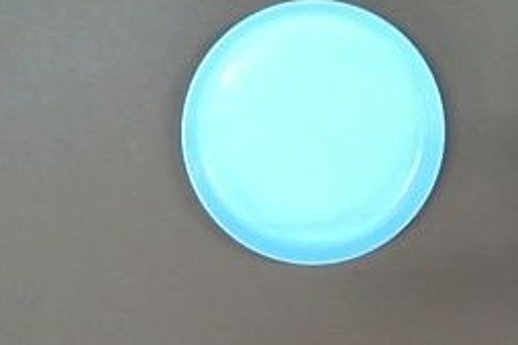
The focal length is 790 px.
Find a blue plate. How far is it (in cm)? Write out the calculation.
Pixel: (311, 113)
Edges: (313, 1), (313, 264)
Span in the image = 264 - 1 = 263 px
Real span ≈ 18.6 cm
Distance = focal length · real span / span in the image = 790 · 18.6 / 263 = 55.9 cm
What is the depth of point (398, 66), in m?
0.555
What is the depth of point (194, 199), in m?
0.586
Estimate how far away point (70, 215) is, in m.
0.588
